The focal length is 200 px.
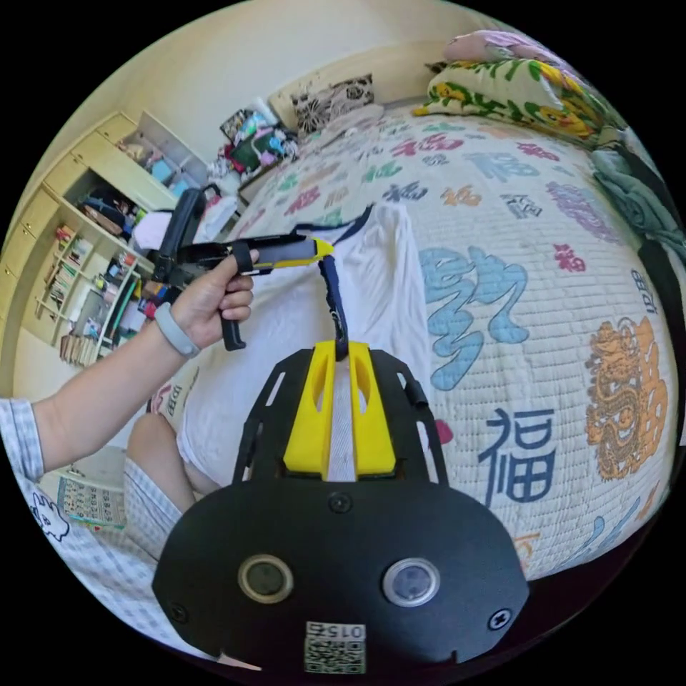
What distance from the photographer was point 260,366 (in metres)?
0.244

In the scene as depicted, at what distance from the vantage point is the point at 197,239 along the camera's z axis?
0.804 metres

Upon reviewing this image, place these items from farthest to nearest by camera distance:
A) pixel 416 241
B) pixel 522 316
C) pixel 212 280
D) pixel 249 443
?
pixel 416 241 → pixel 212 280 → pixel 522 316 → pixel 249 443

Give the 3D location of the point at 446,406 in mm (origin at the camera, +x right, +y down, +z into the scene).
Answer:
(77, 44, 136)

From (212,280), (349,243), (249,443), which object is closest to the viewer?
(249,443)

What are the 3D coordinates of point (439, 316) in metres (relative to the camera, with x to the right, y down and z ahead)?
(0.083, -0.027, 0.163)

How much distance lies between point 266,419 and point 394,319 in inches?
5.73

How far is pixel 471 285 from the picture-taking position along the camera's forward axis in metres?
0.157

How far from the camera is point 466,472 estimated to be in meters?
0.110

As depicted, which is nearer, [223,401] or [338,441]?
[338,441]

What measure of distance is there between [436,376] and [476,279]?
100 mm

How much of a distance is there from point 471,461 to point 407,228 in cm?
25.2

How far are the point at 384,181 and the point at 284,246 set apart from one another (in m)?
0.255

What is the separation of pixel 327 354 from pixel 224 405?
0.237 meters

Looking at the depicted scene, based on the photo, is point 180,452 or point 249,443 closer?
point 249,443

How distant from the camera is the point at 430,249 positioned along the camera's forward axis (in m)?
0.192

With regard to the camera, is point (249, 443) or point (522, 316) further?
point (522, 316)

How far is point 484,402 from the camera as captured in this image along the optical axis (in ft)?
0.402

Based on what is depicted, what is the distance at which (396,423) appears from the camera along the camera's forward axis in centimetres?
7.1

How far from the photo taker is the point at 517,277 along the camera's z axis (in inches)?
5.41

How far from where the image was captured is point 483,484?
0.100 m

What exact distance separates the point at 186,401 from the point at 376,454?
0.431 meters

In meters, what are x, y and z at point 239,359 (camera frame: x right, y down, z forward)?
(-0.158, 0.017, 0.276)
